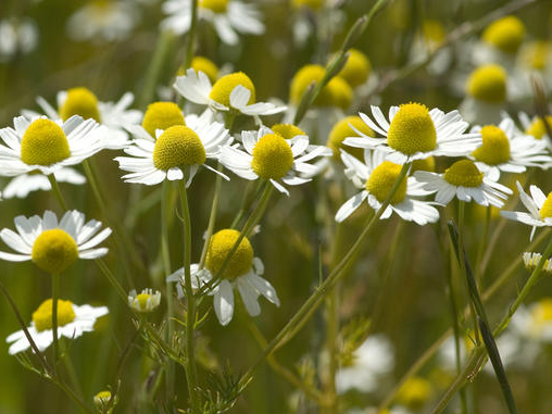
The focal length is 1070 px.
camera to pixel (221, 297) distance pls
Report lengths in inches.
It's 7.0 in away.
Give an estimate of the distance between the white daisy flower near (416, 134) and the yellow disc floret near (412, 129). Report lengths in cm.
Best guess: 0.1 cm.
